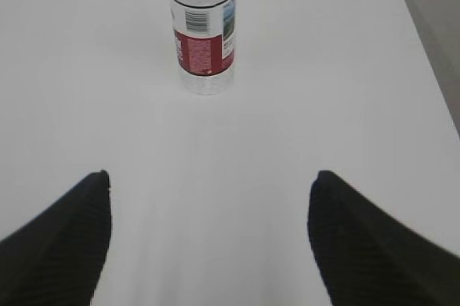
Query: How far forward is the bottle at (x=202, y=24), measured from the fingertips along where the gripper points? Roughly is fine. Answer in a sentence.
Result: To be level with the bottle at (x=202, y=24), the gripper must still advance 25 centimetres.
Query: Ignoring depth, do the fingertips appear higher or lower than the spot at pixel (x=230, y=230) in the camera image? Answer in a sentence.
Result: In the camera image, the fingertips appear higher than the spot at pixel (x=230, y=230).
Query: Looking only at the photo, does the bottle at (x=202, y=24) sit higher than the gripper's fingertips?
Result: Yes.
